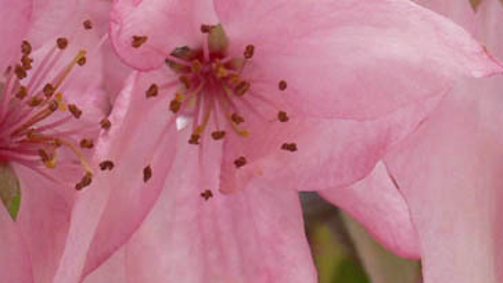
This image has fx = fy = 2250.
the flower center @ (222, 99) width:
0.5 inches.
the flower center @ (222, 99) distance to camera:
6.3 inches.
